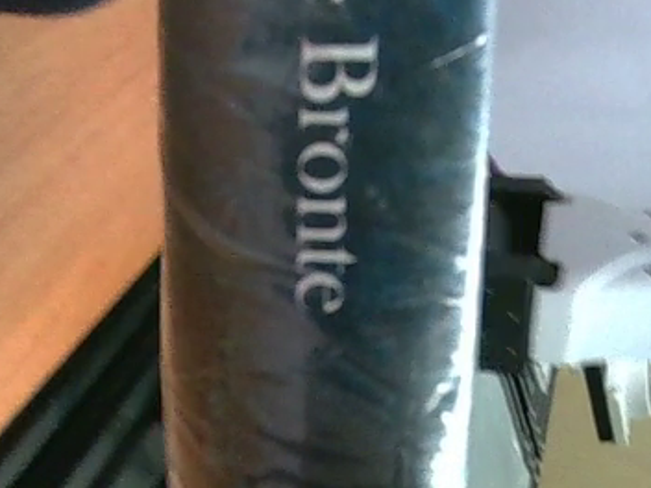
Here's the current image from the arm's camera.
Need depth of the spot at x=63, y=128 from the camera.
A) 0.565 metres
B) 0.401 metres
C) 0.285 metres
C) 0.285 metres
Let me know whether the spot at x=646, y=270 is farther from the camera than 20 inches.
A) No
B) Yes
A) No
